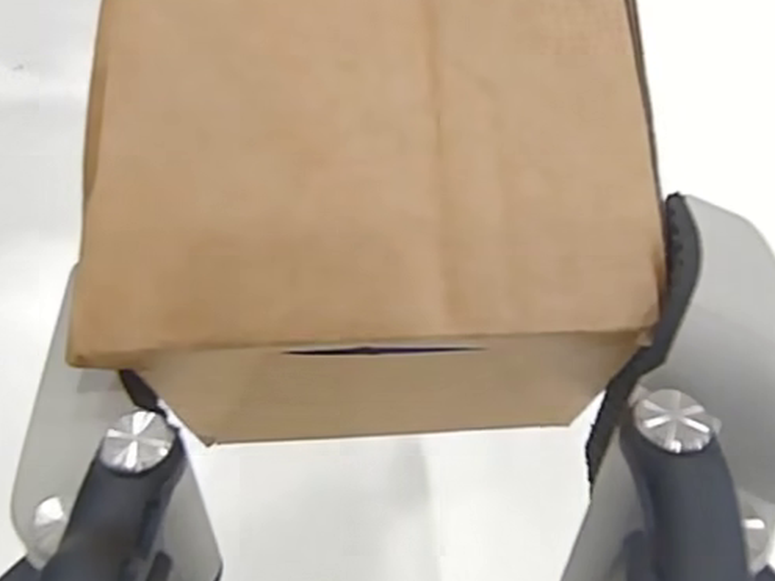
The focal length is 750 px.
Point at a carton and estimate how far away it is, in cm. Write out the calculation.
Position in the image: (370, 143)
Opposite edges: (92, 75), (638, 43)
Apparent size = sqrt((638 - 92)**2 + (75 - 43)**2) = 547 px
True size ~ 7.5 cm
Depth = focal length * true size / apparent size = 750 * 7.5 / 547 = 10.3 cm
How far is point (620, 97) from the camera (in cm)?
9.7
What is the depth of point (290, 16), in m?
0.100
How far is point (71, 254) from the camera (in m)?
0.363
